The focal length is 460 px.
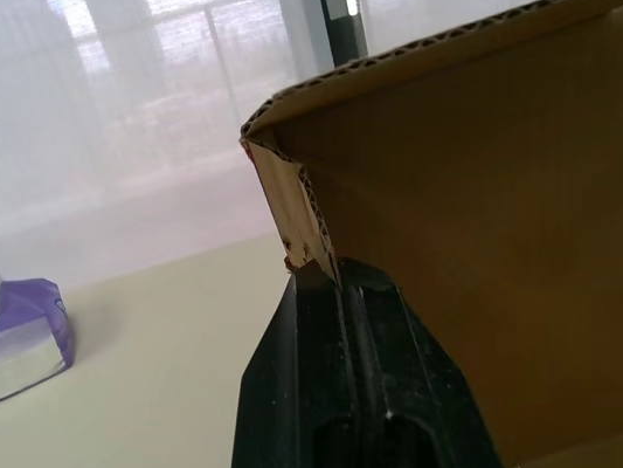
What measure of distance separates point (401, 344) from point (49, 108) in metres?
0.728

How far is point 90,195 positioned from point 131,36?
247 mm

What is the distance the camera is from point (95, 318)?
0.489 meters

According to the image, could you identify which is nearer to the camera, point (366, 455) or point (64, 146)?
point (366, 455)

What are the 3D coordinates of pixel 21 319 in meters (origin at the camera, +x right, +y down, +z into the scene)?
(-0.254, 0.075, 0.390)

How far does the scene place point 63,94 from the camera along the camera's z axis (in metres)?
0.644

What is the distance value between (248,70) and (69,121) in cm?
27.5

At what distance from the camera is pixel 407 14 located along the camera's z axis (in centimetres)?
69.9

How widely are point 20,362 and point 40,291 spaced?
7.8 cm

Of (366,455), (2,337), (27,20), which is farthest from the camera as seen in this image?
(27,20)

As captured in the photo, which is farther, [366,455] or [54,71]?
[54,71]

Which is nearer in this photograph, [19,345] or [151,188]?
[19,345]

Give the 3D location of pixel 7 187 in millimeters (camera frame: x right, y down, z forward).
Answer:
(-462, -70, 675)

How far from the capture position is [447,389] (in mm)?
64

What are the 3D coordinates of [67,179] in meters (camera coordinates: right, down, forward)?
(-0.375, -0.083, 0.688)

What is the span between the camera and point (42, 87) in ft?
2.084

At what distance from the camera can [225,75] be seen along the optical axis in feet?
2.229

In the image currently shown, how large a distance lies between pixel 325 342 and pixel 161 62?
68.0 cm

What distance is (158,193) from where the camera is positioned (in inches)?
28.48

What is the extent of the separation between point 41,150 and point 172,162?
0.192 meters

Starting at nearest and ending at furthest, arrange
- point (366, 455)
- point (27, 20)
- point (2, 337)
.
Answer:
1. point (366, 455)
2. point (2, 337)
3. point (27, 20)

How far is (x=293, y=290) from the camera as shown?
3.15 inches

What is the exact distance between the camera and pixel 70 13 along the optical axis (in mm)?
609
